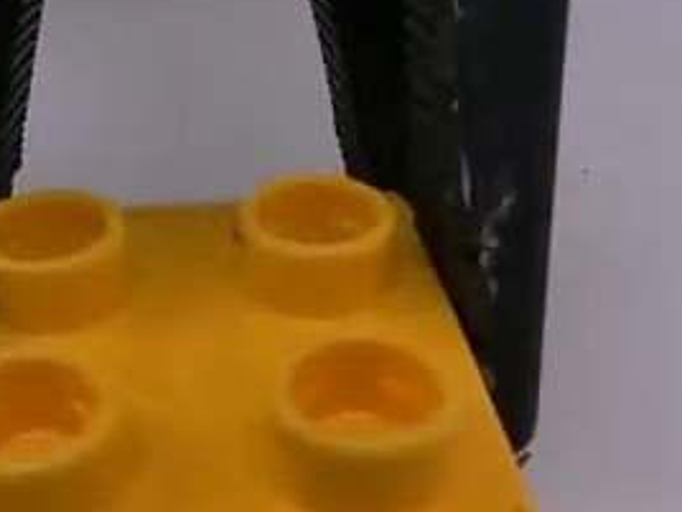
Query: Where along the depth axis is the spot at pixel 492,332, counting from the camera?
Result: I'd say 2.6 in.
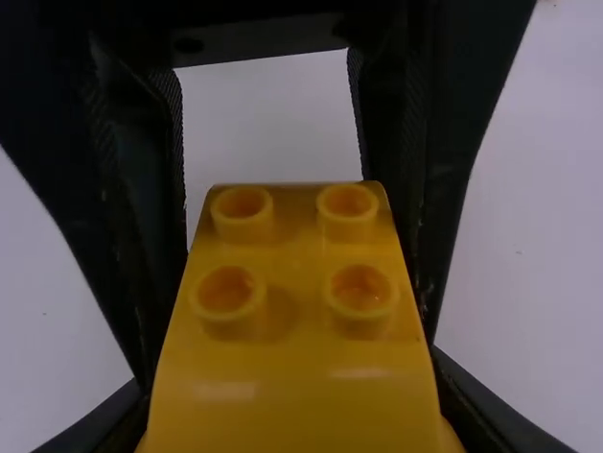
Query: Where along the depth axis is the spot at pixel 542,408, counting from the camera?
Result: I'd say 3.7 in.
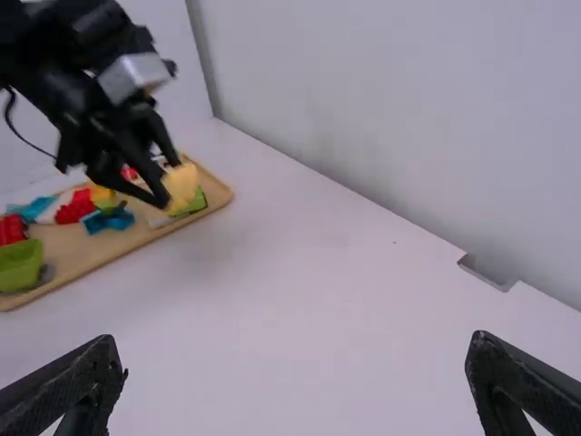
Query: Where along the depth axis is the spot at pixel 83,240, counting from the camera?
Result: I'd say 22.0 in.
